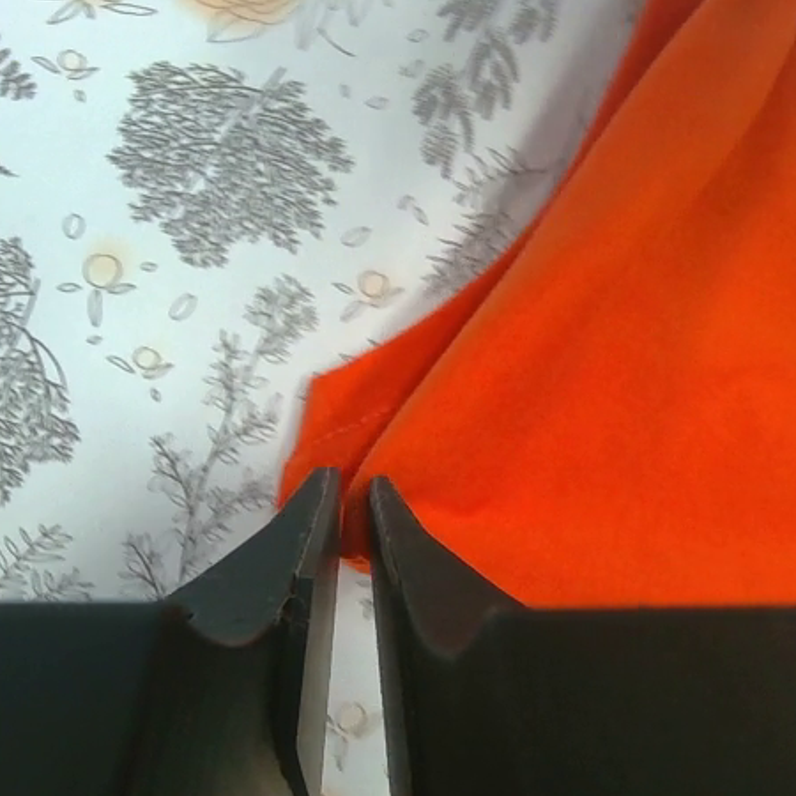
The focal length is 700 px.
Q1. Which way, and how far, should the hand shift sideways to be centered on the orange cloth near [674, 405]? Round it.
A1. Right by 9 cm.

